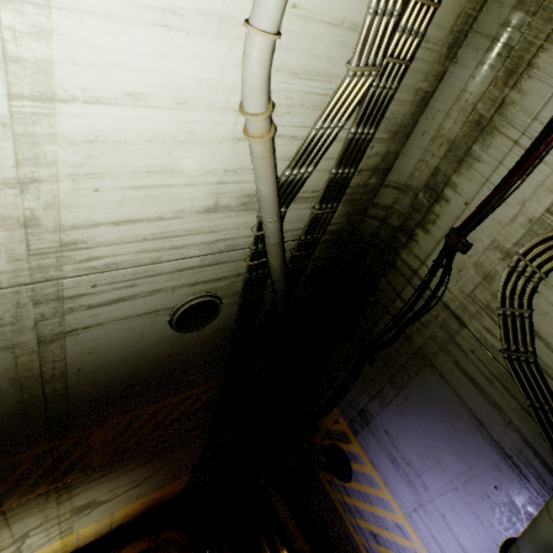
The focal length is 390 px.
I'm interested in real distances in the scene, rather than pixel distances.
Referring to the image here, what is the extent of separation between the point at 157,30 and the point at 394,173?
13.6 ft

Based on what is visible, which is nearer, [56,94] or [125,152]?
[56,94]

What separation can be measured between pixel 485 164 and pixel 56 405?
7.02 m

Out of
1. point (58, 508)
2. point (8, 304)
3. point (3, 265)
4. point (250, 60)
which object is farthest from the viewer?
point (58, 508)

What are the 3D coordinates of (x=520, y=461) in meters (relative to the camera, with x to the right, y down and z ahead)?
(3.43, 2.56, 5.61)

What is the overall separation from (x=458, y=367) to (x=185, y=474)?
31.5ft

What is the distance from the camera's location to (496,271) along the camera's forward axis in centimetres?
530

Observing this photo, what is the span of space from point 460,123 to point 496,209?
1.31 metres

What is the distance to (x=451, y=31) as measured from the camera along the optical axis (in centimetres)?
436

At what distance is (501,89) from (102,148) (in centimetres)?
476

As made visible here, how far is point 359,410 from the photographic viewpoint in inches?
325

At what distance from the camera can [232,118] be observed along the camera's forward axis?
12.6 ft

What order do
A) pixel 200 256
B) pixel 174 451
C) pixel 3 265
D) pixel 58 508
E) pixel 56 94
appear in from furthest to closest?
pixel 174 451, pixel 58 508, pixel 200 256, pixel 3 265, pixel 56 94

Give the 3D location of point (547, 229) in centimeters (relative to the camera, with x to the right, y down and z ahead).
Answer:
(334, -59, 467)

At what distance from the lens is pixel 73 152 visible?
10.9ft

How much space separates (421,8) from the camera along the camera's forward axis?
148 inches

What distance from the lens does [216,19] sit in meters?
3.05

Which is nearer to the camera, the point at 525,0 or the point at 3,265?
the point at 3,265

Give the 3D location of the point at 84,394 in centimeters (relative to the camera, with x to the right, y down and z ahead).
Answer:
(-290, 176, 629)

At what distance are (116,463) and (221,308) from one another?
5.17 m

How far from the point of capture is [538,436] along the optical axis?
5319 millimetres

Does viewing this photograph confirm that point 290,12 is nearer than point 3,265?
Yes

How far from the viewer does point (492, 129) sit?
4937 mm
